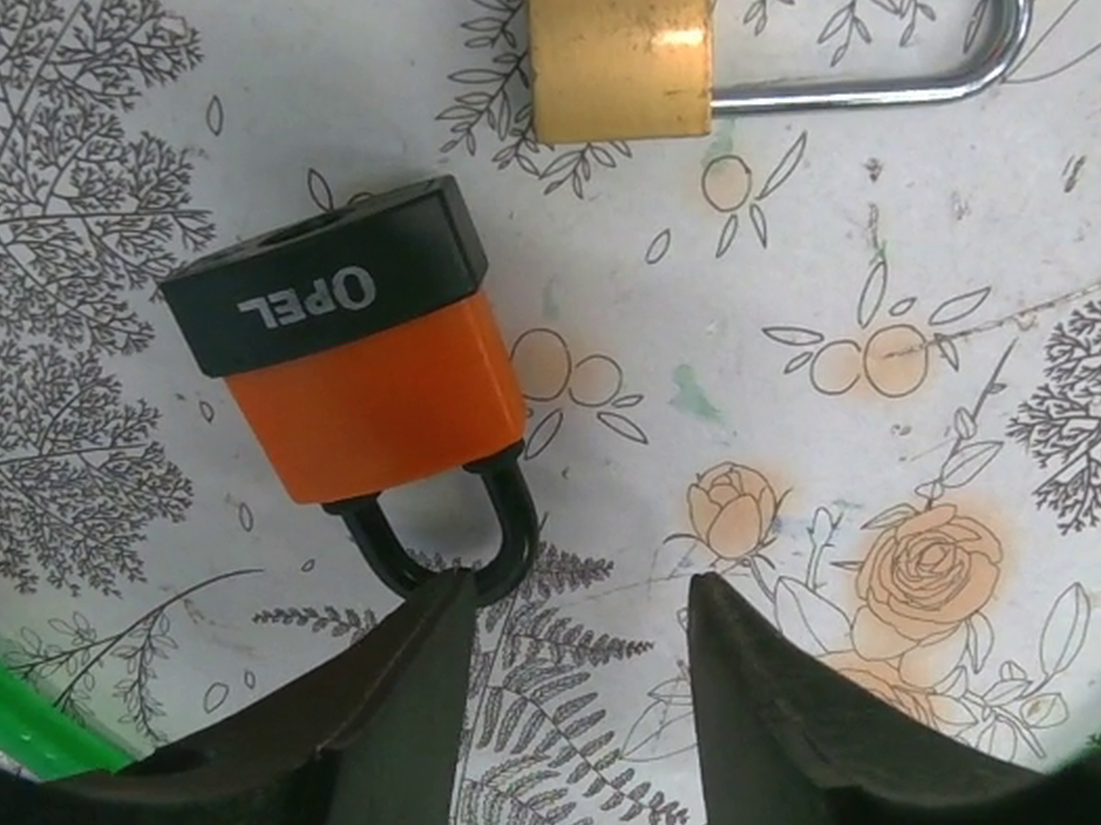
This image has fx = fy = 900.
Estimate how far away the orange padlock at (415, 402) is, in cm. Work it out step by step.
Real size ≈ 4.1 cm
Opposite edges: (268, 460), (508, 367)
Apparent size = √((508 − 268)² + (460 − 367)²) = 257 px
Distance from the camera = focal length × real size / apparent size = 900 × 4.1 / 257 = 14.4 cm
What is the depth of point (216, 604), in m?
0.177
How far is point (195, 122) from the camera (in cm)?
14.3
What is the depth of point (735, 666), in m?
0.101
